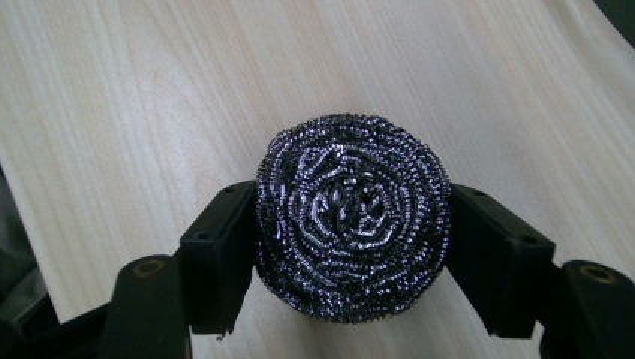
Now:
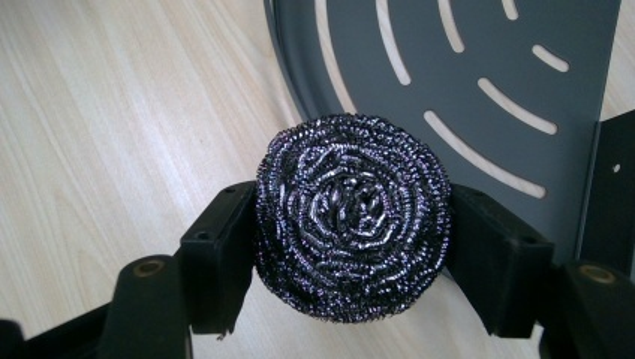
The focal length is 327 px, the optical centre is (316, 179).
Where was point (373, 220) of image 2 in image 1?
moved
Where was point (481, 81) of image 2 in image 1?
out of view
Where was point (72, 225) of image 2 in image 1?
[142, 32]
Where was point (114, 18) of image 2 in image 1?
out of view
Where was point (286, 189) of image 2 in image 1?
moved
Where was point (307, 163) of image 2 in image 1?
moved
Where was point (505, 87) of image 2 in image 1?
out of view
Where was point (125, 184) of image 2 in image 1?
out of view
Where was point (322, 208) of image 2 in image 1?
moved
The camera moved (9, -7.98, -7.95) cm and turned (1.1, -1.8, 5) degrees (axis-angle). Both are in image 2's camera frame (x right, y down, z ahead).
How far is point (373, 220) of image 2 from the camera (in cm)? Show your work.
Match in image 1: it moved, so can't triangulate
Estimated depth ≈ 7.6 cm
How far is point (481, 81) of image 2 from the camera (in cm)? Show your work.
Match in image 1: out of view, so can't triangulate
Estimated depth ≈ 20.6 cm
